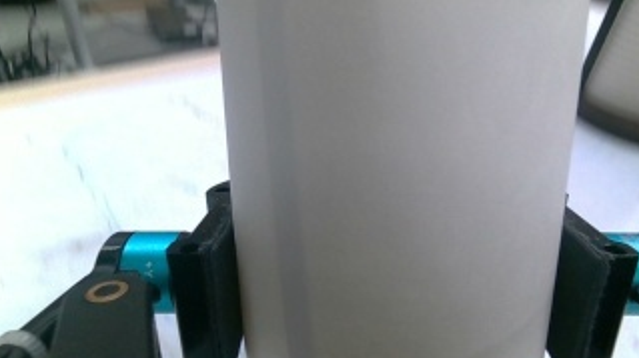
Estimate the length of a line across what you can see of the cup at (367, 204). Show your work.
True size ≈ 5.8 cm
Opposite edges: (233, 204), (563, 204)
Size in pixels = 563 - 233 = 330 px
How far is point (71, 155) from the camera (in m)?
0.211
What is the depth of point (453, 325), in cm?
6.9
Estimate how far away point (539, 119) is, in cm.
6.6
